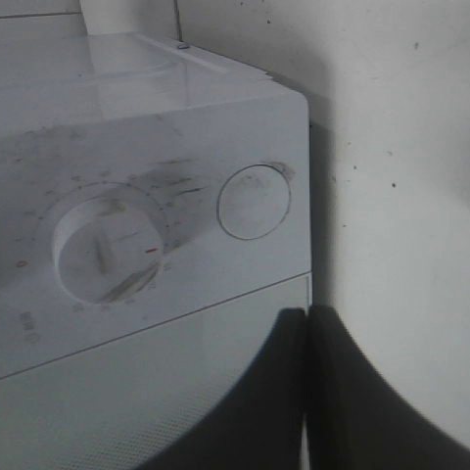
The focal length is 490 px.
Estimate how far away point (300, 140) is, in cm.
21.6
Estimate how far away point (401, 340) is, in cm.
21.4
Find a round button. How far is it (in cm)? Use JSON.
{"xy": [253, 202], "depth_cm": 21.3}
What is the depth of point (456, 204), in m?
0.166
